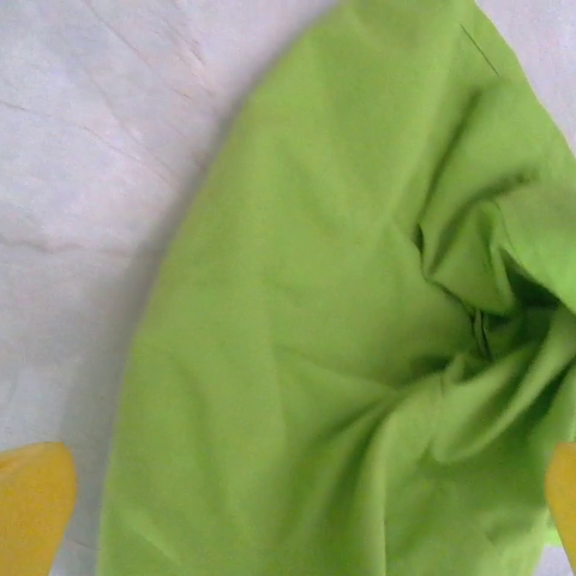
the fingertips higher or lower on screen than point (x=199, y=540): higher
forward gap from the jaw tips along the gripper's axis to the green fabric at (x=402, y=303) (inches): 6.6
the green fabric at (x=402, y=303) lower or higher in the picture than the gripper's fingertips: higher
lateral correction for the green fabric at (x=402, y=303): right
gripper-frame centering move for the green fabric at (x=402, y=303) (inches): right: 2.1 and down: 2.0
